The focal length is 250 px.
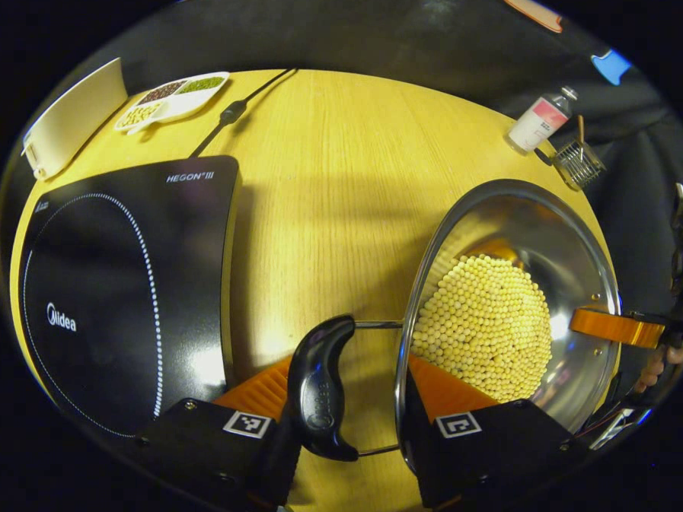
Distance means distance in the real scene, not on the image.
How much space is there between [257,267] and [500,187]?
0.17m

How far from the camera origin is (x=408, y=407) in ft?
0.26

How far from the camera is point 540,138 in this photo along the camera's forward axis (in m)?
0.26

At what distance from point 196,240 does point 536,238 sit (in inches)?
10.07

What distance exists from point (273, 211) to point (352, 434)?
19.8cm

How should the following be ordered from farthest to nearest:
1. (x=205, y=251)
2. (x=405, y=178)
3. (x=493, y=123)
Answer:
(x=493, y=123)
(x=405, y=178)
(x=205, y=251)

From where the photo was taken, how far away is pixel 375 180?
8.17 inches

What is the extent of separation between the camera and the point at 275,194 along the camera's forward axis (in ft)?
0.61

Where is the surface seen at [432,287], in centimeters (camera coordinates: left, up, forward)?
(-6.6, -2.6, 16.7)

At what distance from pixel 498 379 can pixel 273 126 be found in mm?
336

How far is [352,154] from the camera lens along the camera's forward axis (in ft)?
0.71

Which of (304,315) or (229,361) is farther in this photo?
(304,315)

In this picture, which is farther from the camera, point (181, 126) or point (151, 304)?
point (181, 126)

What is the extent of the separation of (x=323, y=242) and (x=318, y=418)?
5.16 inches

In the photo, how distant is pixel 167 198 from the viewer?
0.12 meters

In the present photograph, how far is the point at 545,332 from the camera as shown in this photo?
0.529ft

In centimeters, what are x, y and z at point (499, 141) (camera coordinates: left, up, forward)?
(-25.3, 21.4, 29.4)

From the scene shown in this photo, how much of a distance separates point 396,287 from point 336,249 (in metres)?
0.05

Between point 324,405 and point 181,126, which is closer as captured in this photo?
point 324,405

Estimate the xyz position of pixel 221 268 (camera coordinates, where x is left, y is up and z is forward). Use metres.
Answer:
(0.060, -0.007, 0.110)

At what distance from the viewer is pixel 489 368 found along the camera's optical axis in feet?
0.47

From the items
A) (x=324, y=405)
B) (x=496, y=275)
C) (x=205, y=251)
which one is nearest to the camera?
(x=324, y=405)

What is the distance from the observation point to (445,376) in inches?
3.89
